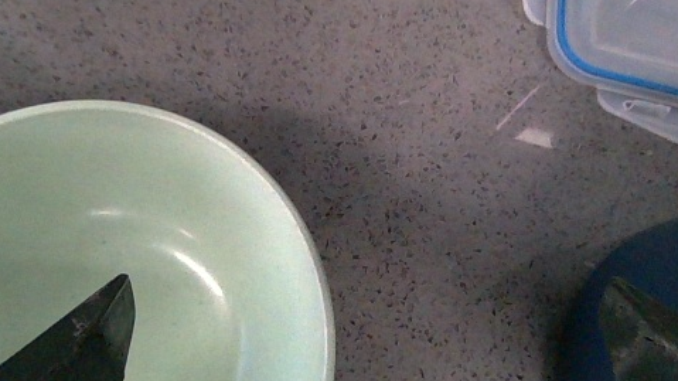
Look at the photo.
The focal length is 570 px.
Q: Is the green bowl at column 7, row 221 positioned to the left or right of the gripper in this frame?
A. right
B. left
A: B
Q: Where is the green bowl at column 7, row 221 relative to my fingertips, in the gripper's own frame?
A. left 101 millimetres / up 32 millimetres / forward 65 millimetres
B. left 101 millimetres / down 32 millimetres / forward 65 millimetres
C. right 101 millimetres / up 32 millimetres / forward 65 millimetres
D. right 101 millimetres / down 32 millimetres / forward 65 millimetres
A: B
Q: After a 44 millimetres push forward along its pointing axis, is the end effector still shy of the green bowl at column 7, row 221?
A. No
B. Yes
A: B
